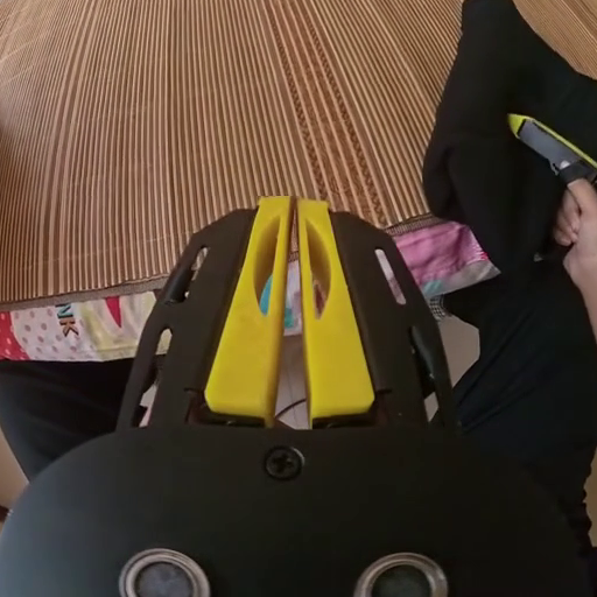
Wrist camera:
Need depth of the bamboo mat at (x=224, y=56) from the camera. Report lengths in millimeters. 420 millimeters
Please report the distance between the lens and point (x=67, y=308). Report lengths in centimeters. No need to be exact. 40 centimeters
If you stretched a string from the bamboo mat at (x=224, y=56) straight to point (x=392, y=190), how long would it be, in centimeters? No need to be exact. 35 centimeters
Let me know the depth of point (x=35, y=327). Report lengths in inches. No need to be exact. 16 inches
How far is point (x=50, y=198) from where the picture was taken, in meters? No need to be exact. 0.41 meters
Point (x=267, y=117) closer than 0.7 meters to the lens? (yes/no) yes
